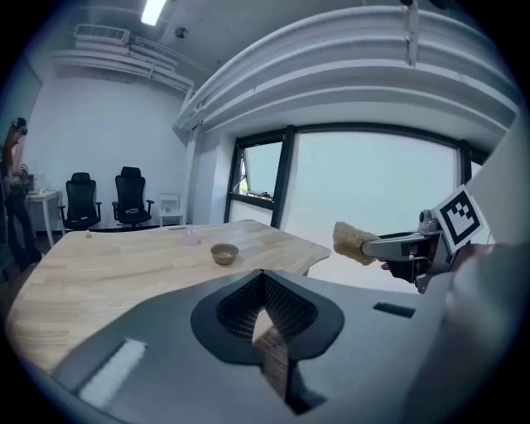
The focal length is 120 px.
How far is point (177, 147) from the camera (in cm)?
204.1
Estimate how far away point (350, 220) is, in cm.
96.7
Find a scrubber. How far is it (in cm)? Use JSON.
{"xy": [353, 242], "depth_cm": 19.0}
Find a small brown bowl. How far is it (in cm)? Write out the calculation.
Location: (224, 253)
Edges: (212, 254), (237, 254)
Span in the image = 237 − 212 = 25 px
Real span ≈ 10.6 cm
Distance from the camera = focal length × real span ÷ span in the image = 120 × 10.6 ÷ 25 = 50.9 cm
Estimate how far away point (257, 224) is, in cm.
111.4
